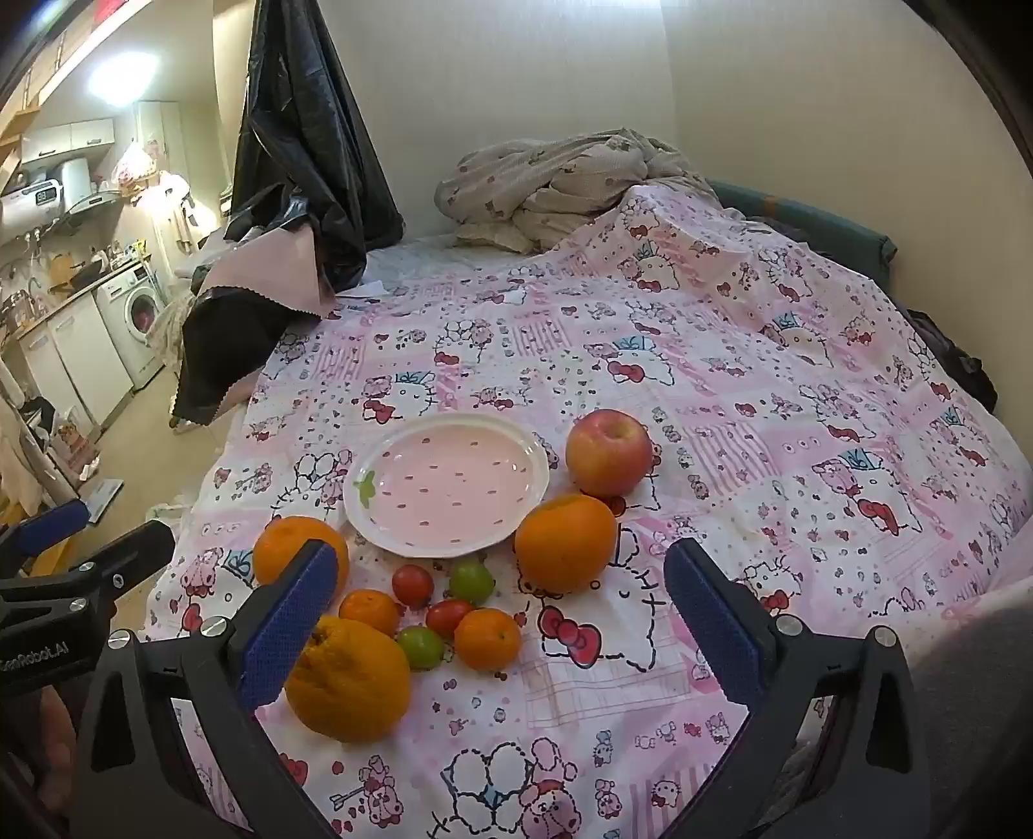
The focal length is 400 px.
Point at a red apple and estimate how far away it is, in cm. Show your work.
Location: (607, 444)
Edge pixels: (565, 453), (652, 453)
Size in pixels = 652 - 565 = 87 px
True size ≈ 8.1 cm
Depth = focal length · true size / size in pixels = 400 · 8.1 / 87 = 37.2 cm
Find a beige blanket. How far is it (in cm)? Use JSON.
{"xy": [518, 196], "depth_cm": 103.1}
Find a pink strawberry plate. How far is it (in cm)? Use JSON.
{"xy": [450, 482], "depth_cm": 40.2}
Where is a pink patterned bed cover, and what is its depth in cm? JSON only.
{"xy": [826, 461], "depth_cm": 32.7}
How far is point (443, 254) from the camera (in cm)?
121.2
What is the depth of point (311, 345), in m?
0.638
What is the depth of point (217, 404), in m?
0.564
